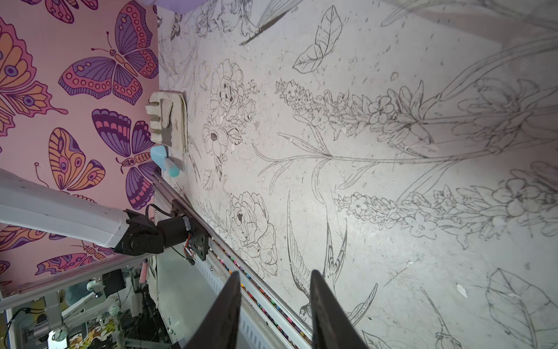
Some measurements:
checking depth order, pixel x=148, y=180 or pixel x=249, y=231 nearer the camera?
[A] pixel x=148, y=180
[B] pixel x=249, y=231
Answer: [B]
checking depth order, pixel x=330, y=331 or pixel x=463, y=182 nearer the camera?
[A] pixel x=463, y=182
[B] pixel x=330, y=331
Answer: [B]
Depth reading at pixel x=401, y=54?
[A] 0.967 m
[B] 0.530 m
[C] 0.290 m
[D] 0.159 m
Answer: [D]
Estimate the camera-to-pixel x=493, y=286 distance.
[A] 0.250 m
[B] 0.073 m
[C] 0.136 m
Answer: [C]
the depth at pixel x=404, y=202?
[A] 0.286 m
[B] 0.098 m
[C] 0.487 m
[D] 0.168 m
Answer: [D]
